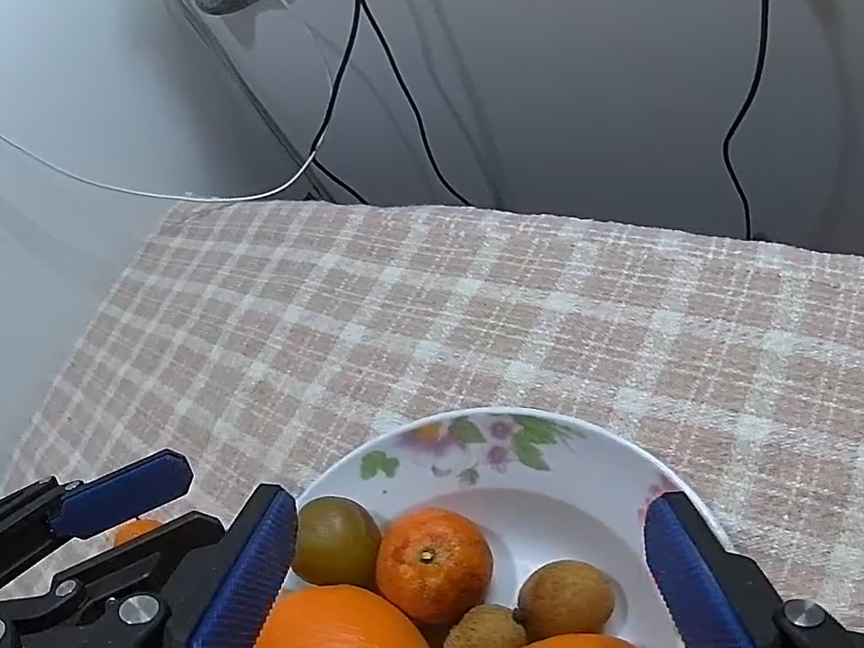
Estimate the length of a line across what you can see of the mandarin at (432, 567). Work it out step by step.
Actual size ≈ 3.7 cm
Endpoints: (376, 556), (490, 579)
Apparent size = sqrt((490 - 376)^2 + (579 - 556)^2) = 116 px
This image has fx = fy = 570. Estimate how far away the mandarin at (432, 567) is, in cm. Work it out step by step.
Distance from the camera = focal length * actual size / apparent size = 570 * 3.7 / 116 = 18.2 cm
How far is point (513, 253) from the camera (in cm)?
27.7
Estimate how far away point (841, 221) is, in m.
0.34
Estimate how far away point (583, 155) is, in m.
0.42
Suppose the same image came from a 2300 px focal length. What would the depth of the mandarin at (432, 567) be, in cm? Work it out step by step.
Distance from the camera = focal length * actual size / apparent size = 2300 * 3.7 / 116 = 73.4 cm
